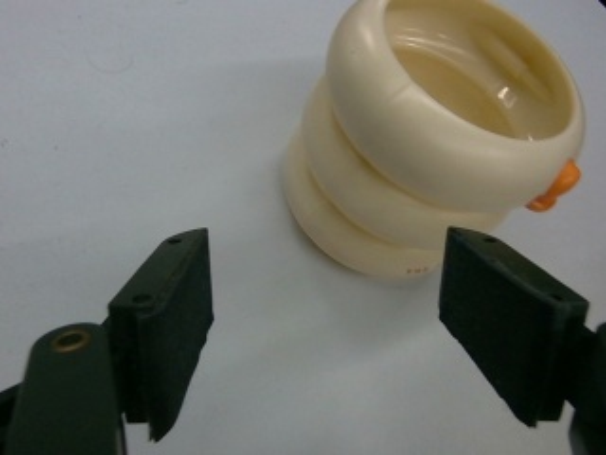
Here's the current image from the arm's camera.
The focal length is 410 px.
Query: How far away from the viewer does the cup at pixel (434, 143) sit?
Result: 13.2 centimetres.
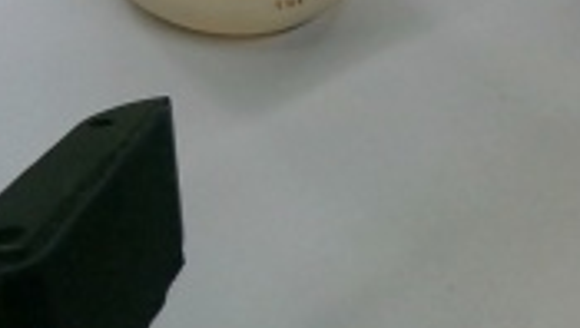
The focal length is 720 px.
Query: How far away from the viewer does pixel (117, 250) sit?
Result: 8.3 centimetres.
